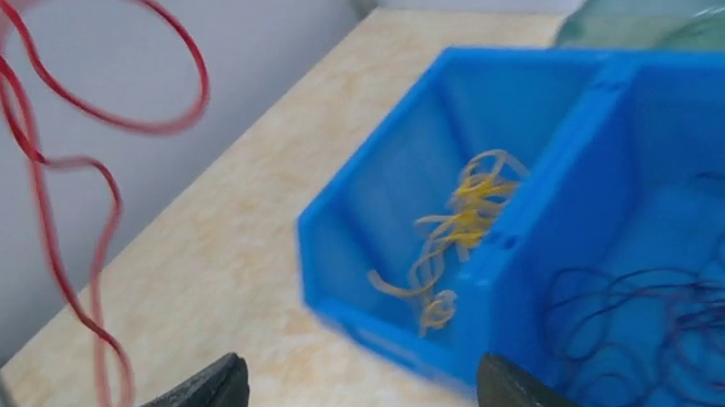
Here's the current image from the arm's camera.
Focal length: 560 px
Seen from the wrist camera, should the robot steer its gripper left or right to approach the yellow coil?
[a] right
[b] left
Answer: a
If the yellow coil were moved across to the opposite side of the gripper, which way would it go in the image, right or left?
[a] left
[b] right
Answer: a
